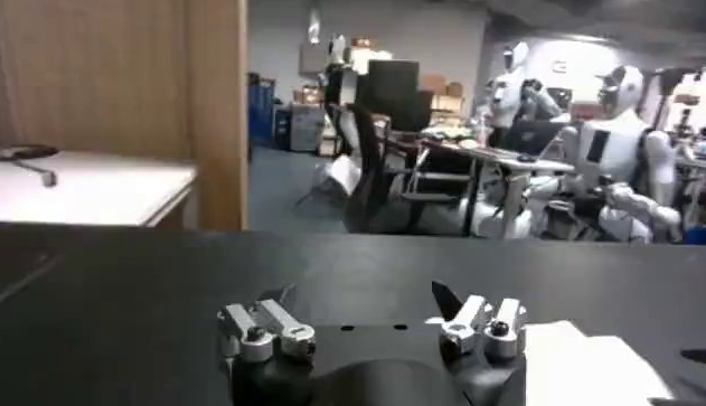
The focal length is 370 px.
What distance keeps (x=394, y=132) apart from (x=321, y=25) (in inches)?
178.48

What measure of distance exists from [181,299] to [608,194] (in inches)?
64.61

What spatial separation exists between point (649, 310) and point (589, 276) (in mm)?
83

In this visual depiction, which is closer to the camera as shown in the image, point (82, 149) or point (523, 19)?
point (82, 149)

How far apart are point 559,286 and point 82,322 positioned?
0.537 meters

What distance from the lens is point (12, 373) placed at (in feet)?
0.887

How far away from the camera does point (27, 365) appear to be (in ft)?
0.910

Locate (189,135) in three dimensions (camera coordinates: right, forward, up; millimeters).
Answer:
(-571, 1277, 234)

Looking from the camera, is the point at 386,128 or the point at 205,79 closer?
the point at 205,79

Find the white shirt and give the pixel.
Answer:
(581, 366)

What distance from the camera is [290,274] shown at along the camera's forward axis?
0.456m

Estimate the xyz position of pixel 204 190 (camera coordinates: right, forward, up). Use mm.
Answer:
(-471, 1161, 39)

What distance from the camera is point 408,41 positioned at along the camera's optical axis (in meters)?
6.110

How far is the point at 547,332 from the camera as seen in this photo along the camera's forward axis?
1.169 ft

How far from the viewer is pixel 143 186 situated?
78.8 cm

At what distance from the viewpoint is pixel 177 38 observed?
1.183 metres

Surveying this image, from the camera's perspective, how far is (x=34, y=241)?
0.475 meters

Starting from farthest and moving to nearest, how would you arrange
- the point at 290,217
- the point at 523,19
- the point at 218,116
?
the point at 523,19
the point at 290,217
the point at 218,116
